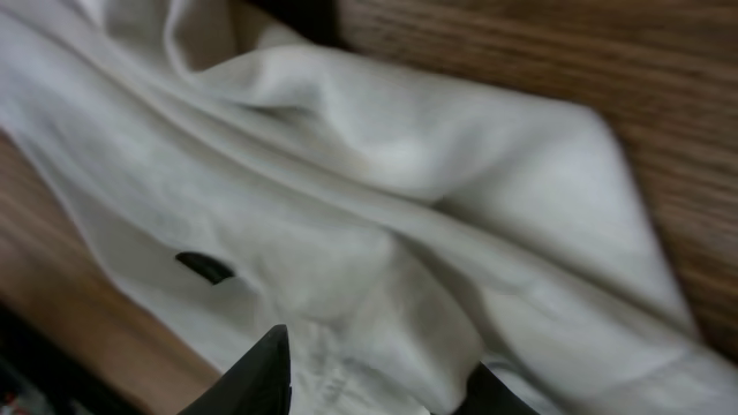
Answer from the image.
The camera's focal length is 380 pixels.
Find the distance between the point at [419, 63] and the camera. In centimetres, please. The depth is 8.5 cm.
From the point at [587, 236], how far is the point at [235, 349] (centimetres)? The distance is about 13.6 cm.
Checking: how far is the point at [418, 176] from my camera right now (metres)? I'd say 0.084 m.
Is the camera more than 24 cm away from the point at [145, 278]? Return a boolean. False
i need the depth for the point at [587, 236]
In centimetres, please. Roughly 7.6 cm from the viewpoint.
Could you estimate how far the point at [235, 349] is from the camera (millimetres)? Around 153 mm.
